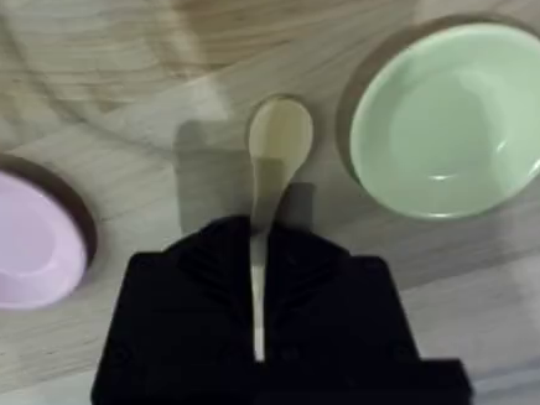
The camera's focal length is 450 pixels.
> At what distance from the camera does pixel (534, 284) appear? (in mm) Reply in plain English.
Looks like 230 mm.
> At what distance from the camera does pixel (315, 218) appear? (in mm) Reply in plain English.
Looks like 206 mm.
> At what distance from the camera does the yellow-green plate located at (460, 117) appear? (in mm) Reply in plain English.
Looks like 173 mm.
> At what distance from the camera does pixel (208, 152) appear? (in mm) Reply in plain English.
Looks like 186 mm.
> At what distance from the camera does pixel (327, 139) appear? (in mm) Reply in plain English.
Looks like 184 mm.
> At what distance from the camera does pixel (48, 224) appear? (in mm) Reply in plain English.
Looks like 196 mm.
